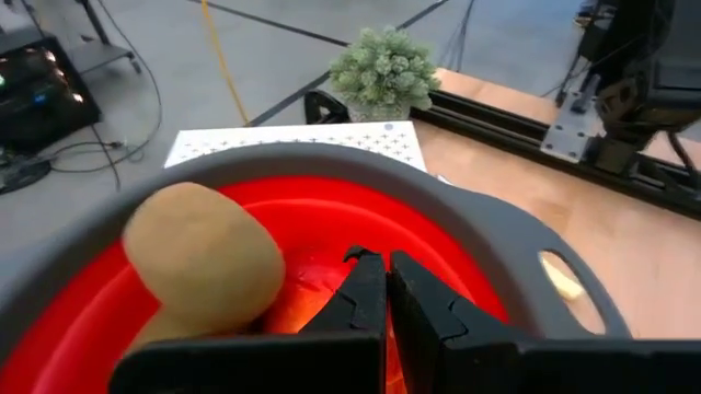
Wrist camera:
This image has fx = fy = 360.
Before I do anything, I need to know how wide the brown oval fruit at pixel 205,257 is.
43 mm
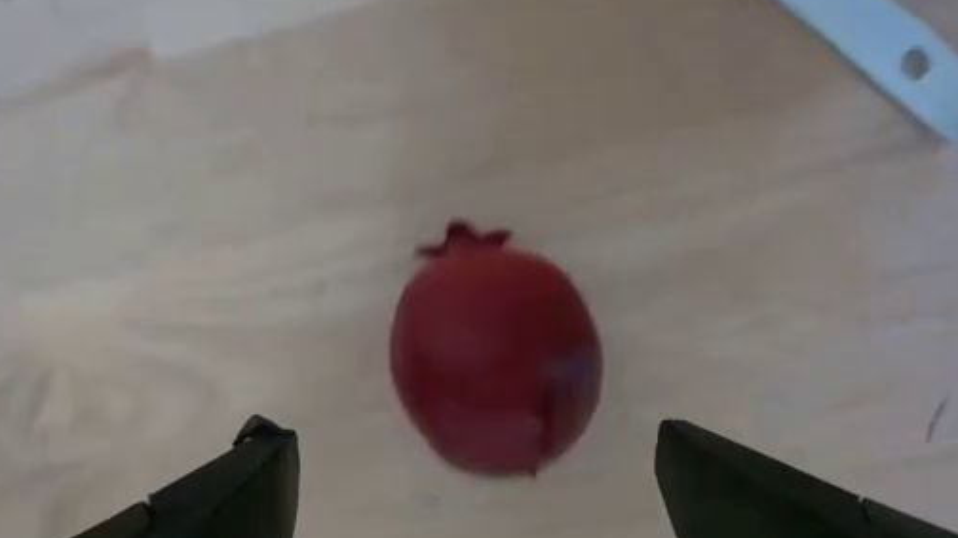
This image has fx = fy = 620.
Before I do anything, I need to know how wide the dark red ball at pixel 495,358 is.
46 mm
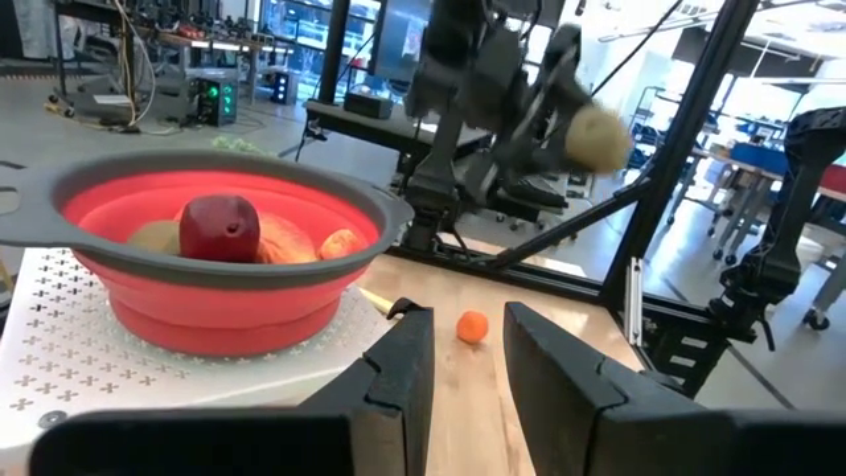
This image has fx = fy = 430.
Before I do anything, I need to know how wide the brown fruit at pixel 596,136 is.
56 mm
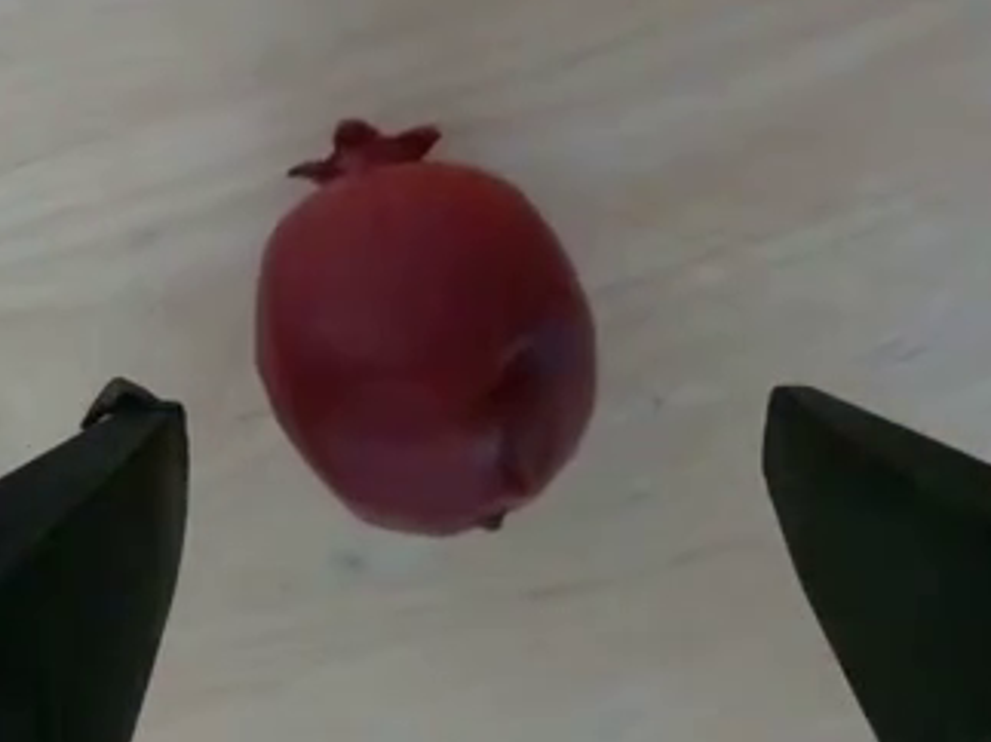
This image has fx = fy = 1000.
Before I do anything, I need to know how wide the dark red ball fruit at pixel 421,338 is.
49 mm
